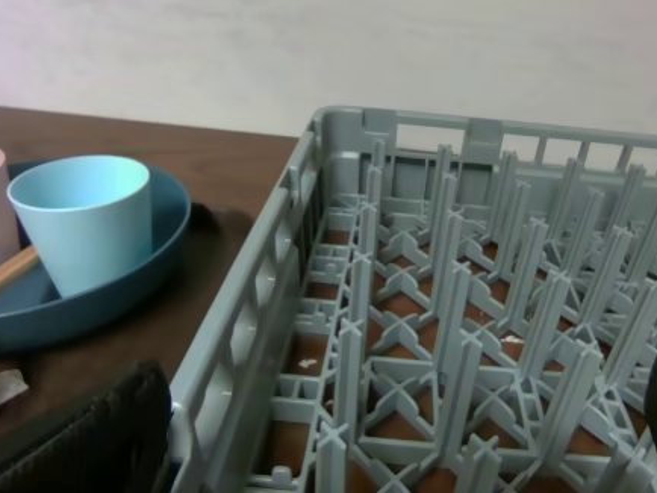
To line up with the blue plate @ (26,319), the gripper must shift left.
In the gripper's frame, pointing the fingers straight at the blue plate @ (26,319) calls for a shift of 20.0 centimeters left and 8.7 centimeters down.
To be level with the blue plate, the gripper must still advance 14.2 centimeters.
